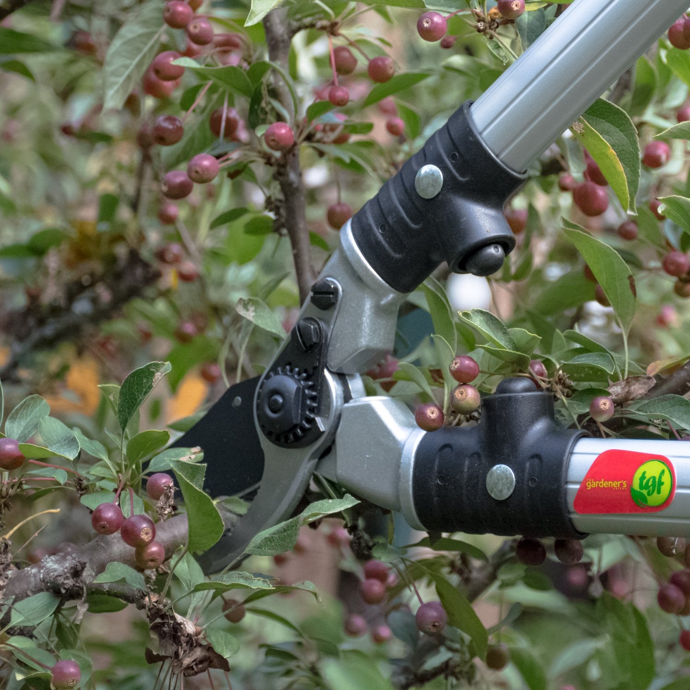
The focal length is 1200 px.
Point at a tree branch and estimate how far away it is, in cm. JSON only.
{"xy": [290, 158], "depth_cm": 72.7}
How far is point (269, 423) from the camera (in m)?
0.636
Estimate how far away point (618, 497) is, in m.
0.537
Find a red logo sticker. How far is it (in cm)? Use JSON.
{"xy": [626, 484], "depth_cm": 53.6}
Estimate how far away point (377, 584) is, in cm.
76.0
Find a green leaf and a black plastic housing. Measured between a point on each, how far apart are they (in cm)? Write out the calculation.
Green leaf: pixel (612, 147), depth ~ 60.5 cm
Black plastic housing: pixel (441, 217), depth ~ 58.2 cm
Offset in the image plane ~ 9.6 cm
Depth offset = 60.5 - 58.2 = 2.3 cm
Distance = sqrt(offset in the image plane**2 + depth offset**2) = sqrt(9.6**2 + 2.3**2) = 9.9 cm
